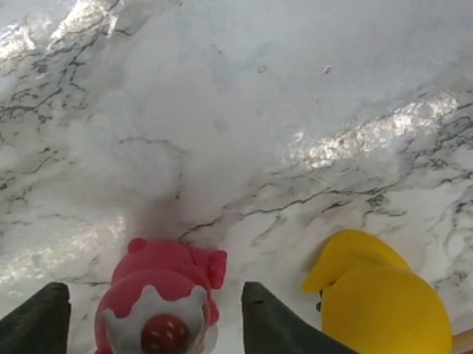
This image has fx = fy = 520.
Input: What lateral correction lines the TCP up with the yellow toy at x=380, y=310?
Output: 6.5 centimetres right
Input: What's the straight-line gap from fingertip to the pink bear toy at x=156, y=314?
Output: 0.8 centimetres
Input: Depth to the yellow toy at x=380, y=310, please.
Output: 15.0 centimetres
